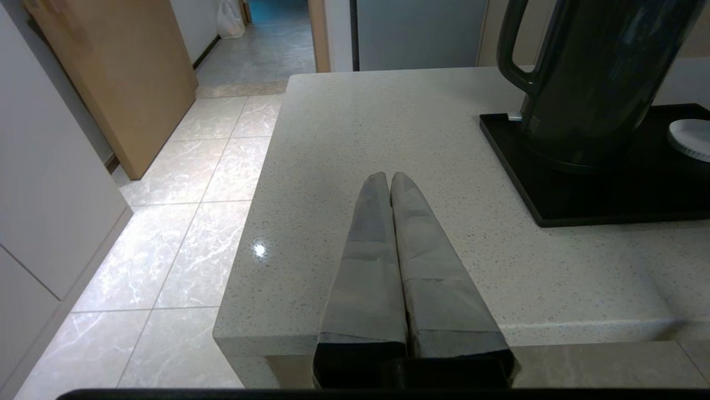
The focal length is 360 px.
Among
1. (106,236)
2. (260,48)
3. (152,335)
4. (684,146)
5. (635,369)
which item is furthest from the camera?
(260,48)

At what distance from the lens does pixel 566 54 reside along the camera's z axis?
417mm

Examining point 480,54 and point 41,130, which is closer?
point 41,130

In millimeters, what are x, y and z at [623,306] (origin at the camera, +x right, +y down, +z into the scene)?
(255, 98, 339)

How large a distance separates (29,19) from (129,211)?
2.746 feet

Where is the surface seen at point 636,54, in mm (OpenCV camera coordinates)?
(299, -158, 381)

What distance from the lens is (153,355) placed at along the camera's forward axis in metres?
1.21

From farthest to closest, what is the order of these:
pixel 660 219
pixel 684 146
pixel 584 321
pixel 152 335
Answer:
1. pixel 152 335
2. pixel 684 146
3. pixel 660 219
4. pixel 584 321

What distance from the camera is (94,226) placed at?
4.884 feet

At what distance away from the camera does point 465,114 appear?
0.62 meters

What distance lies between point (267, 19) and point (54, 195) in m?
3.57

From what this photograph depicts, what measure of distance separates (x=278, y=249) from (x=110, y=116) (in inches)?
68.46

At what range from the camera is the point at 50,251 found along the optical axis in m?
1.29

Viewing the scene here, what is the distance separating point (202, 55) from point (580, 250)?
3.59 metres

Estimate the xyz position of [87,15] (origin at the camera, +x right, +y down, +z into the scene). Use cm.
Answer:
(-118.7, -83.6, 160.1)

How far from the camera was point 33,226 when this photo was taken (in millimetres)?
1232

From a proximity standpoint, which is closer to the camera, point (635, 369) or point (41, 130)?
point (635, 369)

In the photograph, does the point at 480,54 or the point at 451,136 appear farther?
the point at 480,54

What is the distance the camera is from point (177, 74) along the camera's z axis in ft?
8.03

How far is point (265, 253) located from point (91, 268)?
1442 mm

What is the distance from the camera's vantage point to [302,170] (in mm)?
534

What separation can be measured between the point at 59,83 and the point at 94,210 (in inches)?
22.74

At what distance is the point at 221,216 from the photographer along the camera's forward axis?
168.9 centimetres
